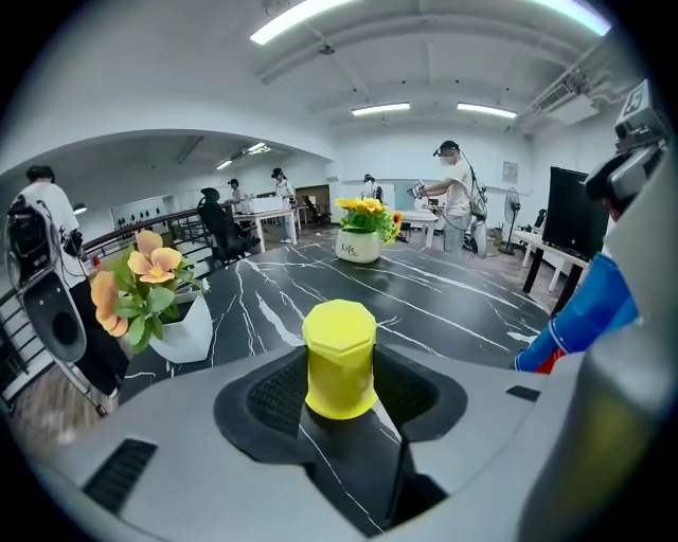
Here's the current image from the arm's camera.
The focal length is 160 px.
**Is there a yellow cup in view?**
yes

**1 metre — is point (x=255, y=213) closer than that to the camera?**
no

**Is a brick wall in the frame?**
no

